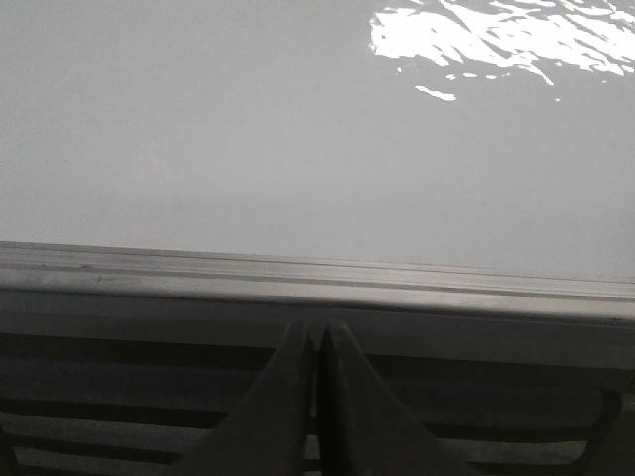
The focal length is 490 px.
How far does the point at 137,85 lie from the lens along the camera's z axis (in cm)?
20.7

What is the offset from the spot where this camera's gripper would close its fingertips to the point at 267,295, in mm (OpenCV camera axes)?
(-19, -3, 73)

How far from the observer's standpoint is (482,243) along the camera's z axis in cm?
20.6

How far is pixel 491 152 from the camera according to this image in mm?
209

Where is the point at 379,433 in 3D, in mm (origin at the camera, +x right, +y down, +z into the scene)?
(9, 31, 71)

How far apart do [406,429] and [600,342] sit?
16.2 cm

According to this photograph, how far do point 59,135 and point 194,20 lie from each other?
7.4 centimetres

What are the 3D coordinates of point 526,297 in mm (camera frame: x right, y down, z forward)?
(83, 32, 196)

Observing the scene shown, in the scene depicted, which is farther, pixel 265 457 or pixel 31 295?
pixel 31 295

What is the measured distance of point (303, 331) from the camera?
0.359 feet

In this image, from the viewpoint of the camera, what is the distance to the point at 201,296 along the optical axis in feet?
0.62

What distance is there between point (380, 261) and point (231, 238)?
0.206 ft

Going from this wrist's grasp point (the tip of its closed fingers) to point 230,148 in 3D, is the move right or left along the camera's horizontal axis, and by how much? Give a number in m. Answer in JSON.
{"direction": "left", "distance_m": 0.036}

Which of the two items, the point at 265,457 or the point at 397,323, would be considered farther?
the point at 397,323

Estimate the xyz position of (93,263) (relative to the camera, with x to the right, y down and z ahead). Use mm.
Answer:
(-90, 18, 197)

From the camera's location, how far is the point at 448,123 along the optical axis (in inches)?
8.24

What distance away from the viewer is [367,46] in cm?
21.0

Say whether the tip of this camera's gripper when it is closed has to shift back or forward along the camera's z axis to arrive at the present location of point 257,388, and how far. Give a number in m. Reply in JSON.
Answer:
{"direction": "back", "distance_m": 0.032}

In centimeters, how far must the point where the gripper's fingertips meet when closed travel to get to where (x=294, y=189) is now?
10.1

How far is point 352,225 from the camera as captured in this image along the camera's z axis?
0.674 feet

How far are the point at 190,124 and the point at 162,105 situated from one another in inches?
0.57

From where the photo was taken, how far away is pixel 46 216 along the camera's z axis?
0.666 ft

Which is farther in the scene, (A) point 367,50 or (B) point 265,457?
(A) point 367,50

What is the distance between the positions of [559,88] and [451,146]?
0.171ft

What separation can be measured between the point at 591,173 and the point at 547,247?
37 millimetres
